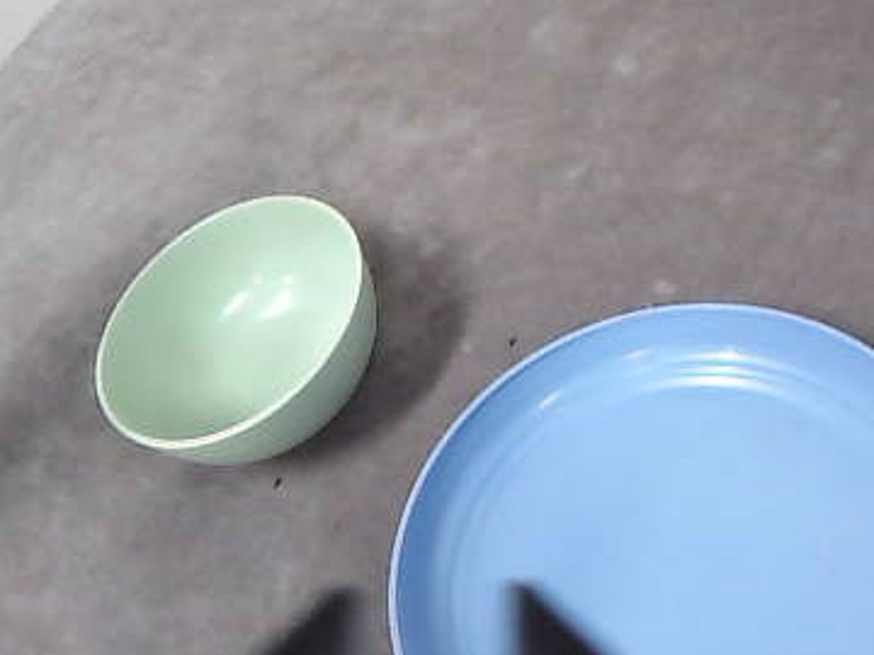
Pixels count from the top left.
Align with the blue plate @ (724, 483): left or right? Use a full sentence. To reach the blue plate @ (724, 483), the hand has to go right.
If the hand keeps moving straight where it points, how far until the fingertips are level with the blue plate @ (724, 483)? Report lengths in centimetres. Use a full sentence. Measured along the approach axis, the fingertips are short of the blue plate @ (724, 483) by 24.3 cm.
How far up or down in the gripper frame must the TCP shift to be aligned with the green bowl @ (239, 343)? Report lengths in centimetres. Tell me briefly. It's 11.6 cm down in the gripper's frame.
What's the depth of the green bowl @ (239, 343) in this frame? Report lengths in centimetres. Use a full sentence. From where the picture was taken, the green bowl @ (239, 343) is about 54.0 cm away.
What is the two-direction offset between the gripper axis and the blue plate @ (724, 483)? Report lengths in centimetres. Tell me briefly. Go 10.5 cm to the right and 11.1 cm down.
